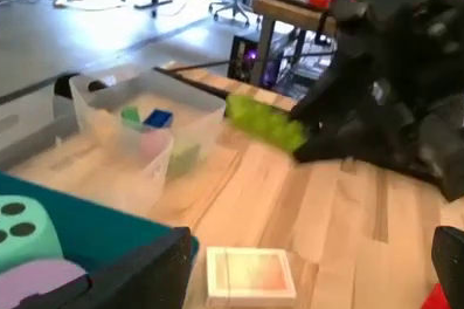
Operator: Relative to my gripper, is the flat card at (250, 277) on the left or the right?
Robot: left
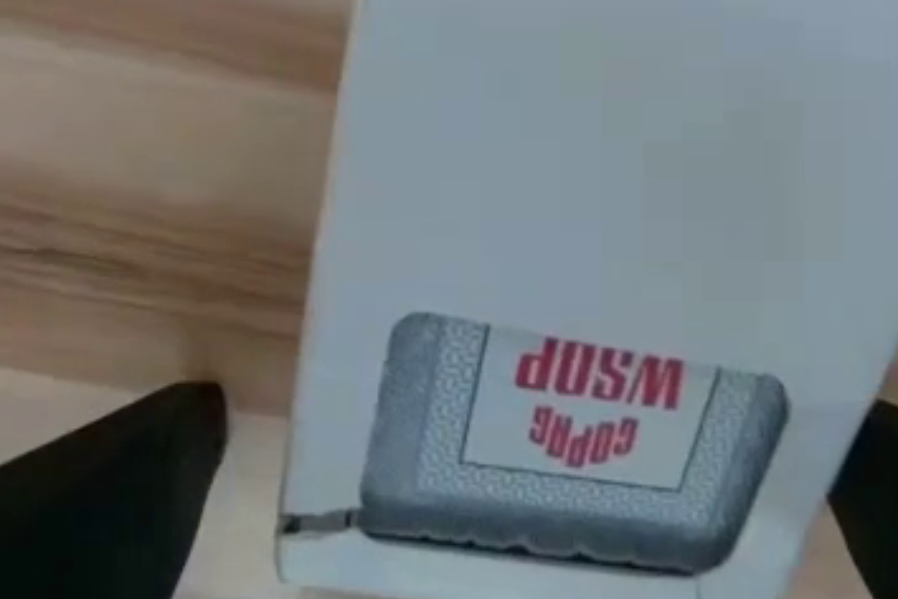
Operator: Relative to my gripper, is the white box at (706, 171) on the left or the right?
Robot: right
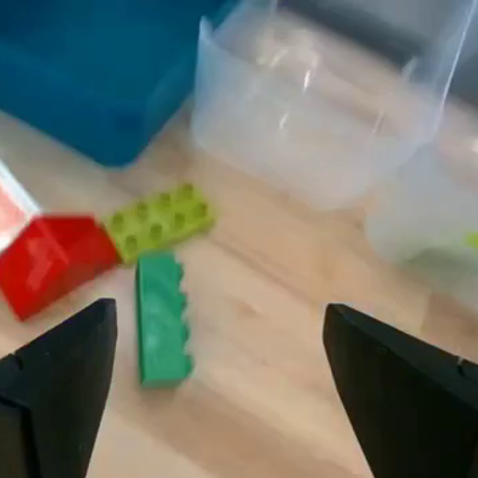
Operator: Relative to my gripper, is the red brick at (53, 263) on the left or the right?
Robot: left
